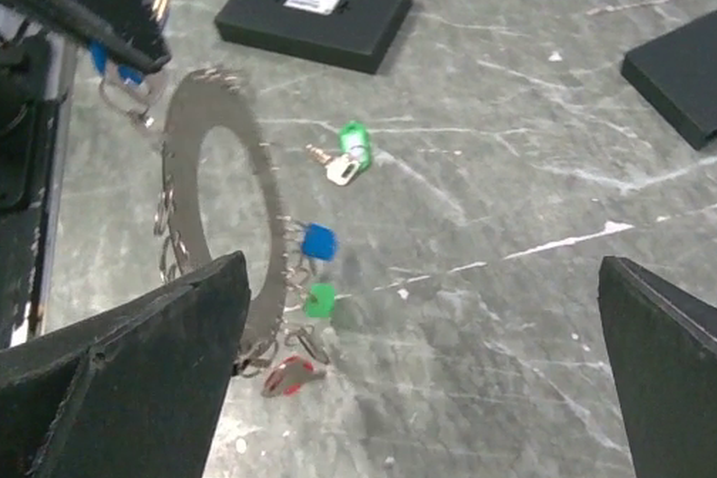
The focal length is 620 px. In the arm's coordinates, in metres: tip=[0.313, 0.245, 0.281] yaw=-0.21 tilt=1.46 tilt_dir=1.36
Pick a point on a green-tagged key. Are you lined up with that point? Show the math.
Green-tagged key: at (354, 137)
Spot straight below the gripper: (451, 471)
Error right in the picture ≈ -0.080 m
Error up in the picture ≈ 0.255 m
Picture right, in the arm's axes = (cos(yaw), sin(yaw)) = (cos(-0.21), sin(-0.21)) = (0.978, -0.208)
Picture up, in the arm's axes = (-sin(yaw), cos(yaw)) = (0.208, 0.978)
Move = error right × picture right + error up × picture up = -0.080 × (0.978, -0.208) + 0.255 × (0.208, 0.978) = (-0.025, 0.266) m
Target = tip + move = (0.313, 0.245) + (-0.025, 0.266) = (0.288, 0.511) m
Distance to move = √((-0.025)² + 0.266²) = 0.267 m
Lined up (within 0.02 m)? 0.267 ≥ 0.02, so no
